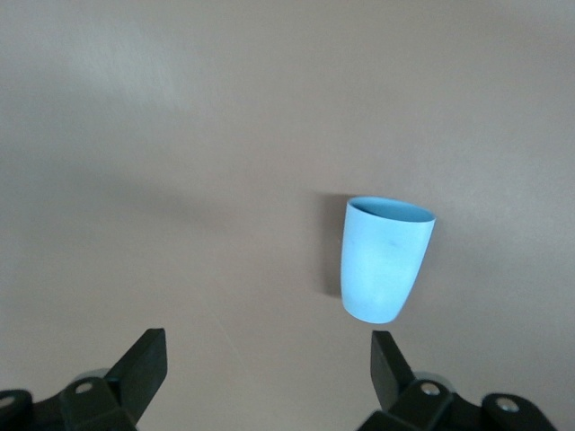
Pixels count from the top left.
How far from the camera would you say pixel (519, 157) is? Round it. approximately 14 inches
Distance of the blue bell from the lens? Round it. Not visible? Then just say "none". none
